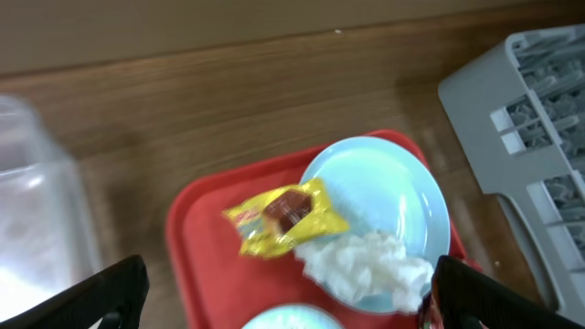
Between the spot at pixel (161, 105) and the spot at pixel (81, 26), the one more in the foreground is the spot at pixel (81, 26).
From the lens, the spot at pixel (66, 256) is about 253 millimetres away.
From the lens, the spot at pixel (111, 67) is about 310 millimetres away.
The estimated distance from the spot at pixel (81, 26) to the spot at pixel (339, 164) is 281 millimetres.
The spot at pixel (191, 85) is at a depth of 327 millimetres.
